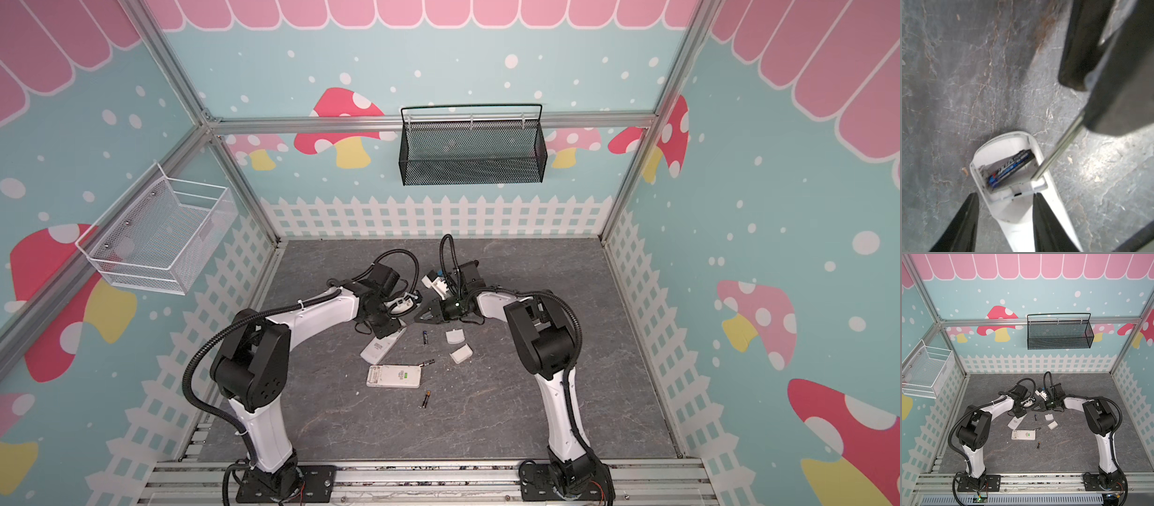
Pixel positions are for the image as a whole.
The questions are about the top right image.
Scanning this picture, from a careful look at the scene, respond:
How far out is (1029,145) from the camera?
107 mm

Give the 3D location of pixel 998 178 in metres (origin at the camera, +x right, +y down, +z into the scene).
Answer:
(-0.024, 0.039, 0.111)

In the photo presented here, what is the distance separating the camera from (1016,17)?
0.097 meters

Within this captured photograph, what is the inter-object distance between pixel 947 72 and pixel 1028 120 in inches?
3.02

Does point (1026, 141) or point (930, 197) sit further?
point (930, 197)

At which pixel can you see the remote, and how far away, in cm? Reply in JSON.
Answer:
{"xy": [1016, 214], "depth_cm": 10.7}

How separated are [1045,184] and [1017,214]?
0.031 metres

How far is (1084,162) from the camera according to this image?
119 mm

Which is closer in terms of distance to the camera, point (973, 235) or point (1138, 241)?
point (973, 235)

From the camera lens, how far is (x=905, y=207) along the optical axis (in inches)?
5.53

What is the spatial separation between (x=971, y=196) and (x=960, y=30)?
11.2 centimetres

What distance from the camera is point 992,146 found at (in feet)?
0.347

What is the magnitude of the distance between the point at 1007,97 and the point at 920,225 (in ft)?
0.561

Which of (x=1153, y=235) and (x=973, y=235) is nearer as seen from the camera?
(x=973, y=235)

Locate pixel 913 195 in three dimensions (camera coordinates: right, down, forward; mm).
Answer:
(-125, 71, 136)

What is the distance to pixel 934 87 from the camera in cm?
10.9

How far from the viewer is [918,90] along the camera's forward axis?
0.110m

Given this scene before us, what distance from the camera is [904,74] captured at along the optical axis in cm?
10.8
